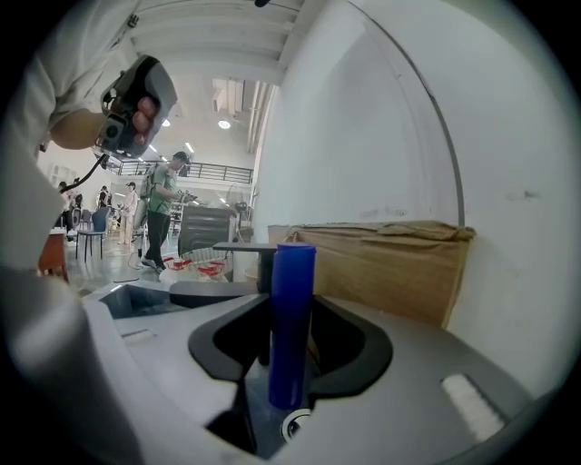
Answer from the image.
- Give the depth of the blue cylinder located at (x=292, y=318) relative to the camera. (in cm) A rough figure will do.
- It's roughly 9cm from the lens.
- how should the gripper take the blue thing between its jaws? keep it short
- Close evenly on both sides, keep it upright
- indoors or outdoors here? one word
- Indoors
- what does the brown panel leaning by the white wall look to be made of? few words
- Cardboard, by the look of it
